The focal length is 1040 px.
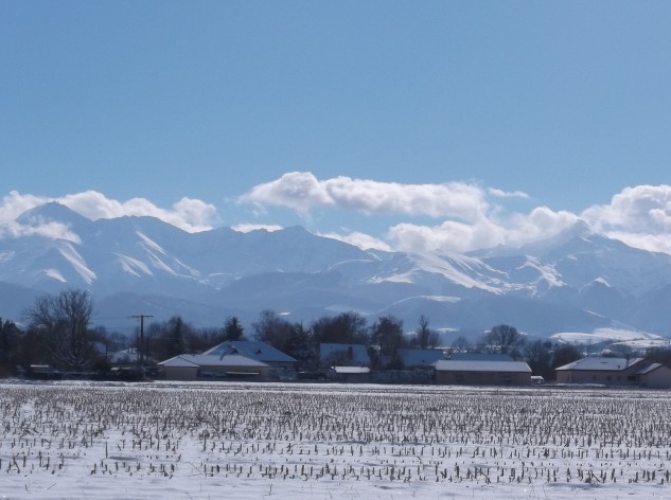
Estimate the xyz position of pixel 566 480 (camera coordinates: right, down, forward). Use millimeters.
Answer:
(4249, 4248, 19329)

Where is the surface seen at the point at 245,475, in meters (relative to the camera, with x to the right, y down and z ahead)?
(-1.63, 4.07, 18.78)

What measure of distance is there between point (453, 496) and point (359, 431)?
14.5m

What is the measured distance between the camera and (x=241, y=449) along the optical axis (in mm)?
23621

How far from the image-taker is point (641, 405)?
2327 inches

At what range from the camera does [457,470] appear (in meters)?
19.8

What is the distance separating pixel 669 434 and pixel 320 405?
66.6 feet

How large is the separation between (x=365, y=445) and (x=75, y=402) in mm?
24322

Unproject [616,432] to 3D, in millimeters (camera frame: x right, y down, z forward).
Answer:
(8837, 5765, 33120)

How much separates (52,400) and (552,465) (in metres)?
31.0

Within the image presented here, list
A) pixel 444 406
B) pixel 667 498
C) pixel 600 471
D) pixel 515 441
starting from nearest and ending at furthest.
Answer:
pixel 667 498
pixel 600 471
pixel 515 441
pixel 444 406

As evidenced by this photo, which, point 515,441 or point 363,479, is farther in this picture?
point 515,441

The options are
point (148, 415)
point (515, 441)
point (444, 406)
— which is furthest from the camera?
point (444, 406)

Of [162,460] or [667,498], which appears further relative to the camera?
[162,460]

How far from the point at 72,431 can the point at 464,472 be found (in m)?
12.5

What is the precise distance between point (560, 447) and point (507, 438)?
291cm

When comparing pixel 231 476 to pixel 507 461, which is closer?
pixel 231 476

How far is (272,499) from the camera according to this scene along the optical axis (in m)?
15.7

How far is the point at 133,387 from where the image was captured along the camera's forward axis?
7634 centimetres

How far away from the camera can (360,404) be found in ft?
170

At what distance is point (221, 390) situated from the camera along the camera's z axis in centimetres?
7323

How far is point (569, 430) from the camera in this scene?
33.6 m

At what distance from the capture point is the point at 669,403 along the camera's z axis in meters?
63.3
